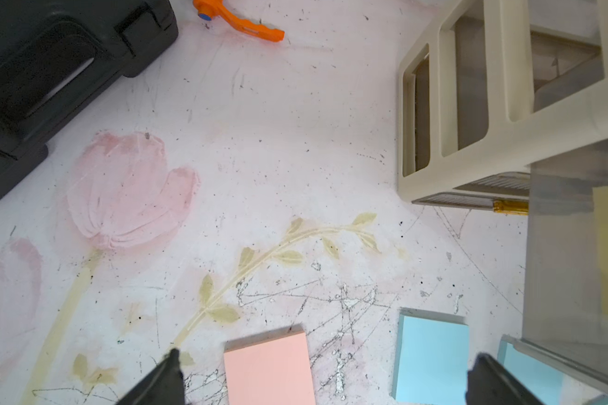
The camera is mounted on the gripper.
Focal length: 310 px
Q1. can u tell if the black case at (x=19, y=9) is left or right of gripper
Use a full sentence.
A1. Measured against the claw, the black case at (x=19, y=9) lies left.

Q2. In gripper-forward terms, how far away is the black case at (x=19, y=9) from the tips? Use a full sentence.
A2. The black case at (x=19, y=9) lies ahead of the gripper tips, along the gripper axis, by 21.2 cm.

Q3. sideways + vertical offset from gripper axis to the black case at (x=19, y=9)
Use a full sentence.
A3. Move the gripper 23.6 cm to the left and 10.1 cm up.

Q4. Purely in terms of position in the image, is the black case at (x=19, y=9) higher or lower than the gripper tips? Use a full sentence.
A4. In the image, the black case at (x=19, y=9) appears higher than the gripper tips.

